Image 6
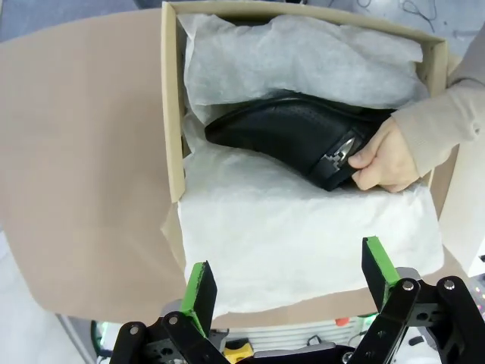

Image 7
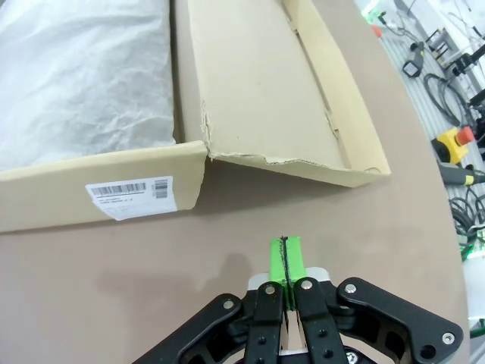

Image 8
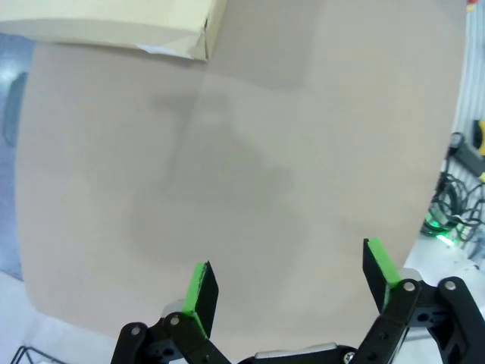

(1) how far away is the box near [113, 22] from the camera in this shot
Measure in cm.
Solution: Around 15.9 cm.
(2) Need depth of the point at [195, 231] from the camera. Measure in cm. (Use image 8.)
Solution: Around 33.2 cm.
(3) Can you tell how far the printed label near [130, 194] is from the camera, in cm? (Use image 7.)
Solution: Its depth is about 15.3 cm.
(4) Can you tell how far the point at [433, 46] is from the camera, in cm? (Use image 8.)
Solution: The camera is 29.9 cm from the point at [433, 46].
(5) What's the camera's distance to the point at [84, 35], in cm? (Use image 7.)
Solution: The depth is 17.1 cm.
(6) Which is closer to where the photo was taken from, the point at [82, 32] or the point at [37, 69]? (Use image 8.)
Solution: The point at [82, 32] is the nearer one.
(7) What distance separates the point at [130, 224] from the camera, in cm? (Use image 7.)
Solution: Estimated at 22.4 cm.
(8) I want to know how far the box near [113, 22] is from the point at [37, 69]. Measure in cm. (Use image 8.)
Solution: 19.0 cm
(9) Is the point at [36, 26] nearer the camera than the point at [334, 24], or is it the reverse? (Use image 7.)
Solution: Closer: the point at [36, 26]
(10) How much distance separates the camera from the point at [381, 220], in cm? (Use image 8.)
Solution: Depth: 36.2 cm.
